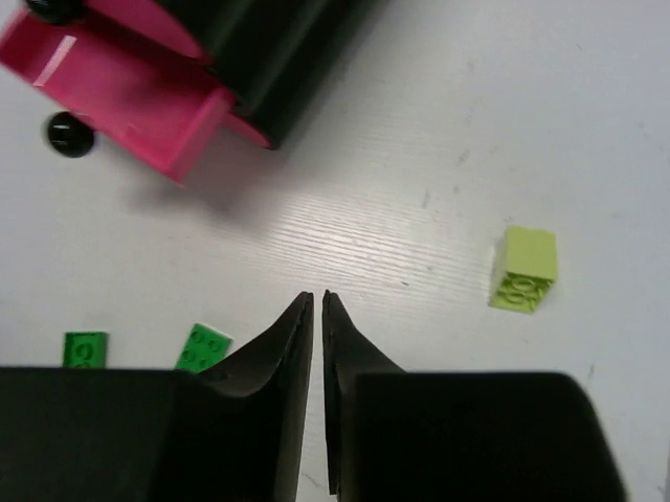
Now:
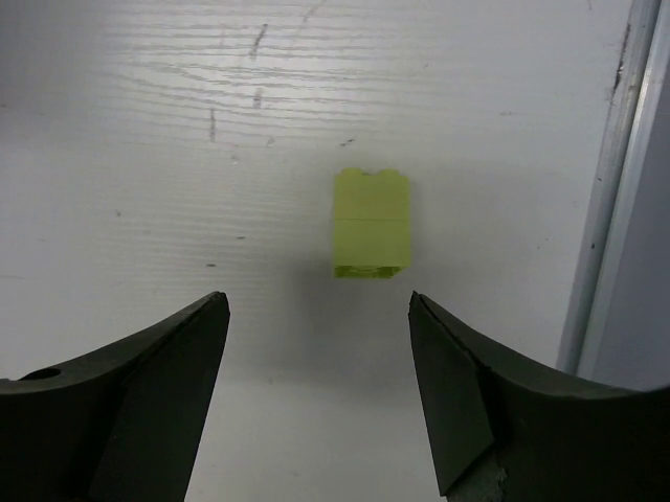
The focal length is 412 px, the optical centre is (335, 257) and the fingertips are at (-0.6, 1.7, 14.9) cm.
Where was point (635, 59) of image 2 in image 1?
out of view
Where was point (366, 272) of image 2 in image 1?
[524, 287]
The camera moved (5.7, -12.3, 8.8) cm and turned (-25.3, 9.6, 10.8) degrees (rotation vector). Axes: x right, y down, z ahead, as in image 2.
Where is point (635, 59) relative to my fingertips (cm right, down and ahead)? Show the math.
Match in image 1: out of view, so can't triangulate
Depth ≈ 18.9 cm
Right of the camera ≈ 14.0 cm
Down from the camera ≈ -9.2 cm
Offset = (right, down, depth) - fingertips = (14.0, -9.2, 18.9) - (-0.6, 1.7, 14.9) = (14.6, -10.9, 4.0) cm
Between the fingers? no
